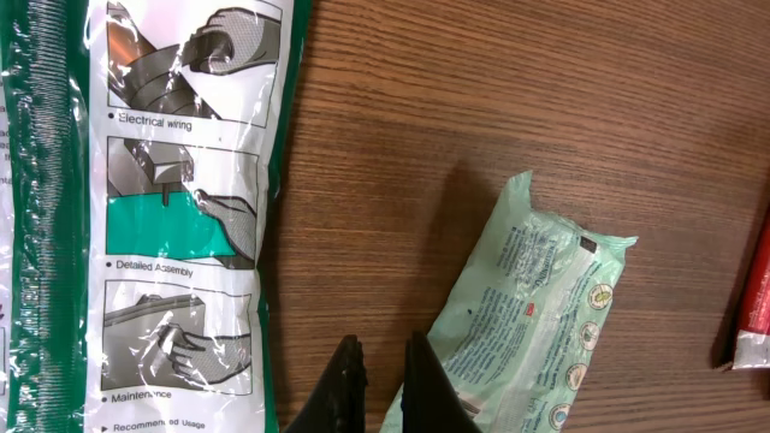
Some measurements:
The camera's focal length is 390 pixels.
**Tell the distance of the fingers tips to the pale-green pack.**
0.082m

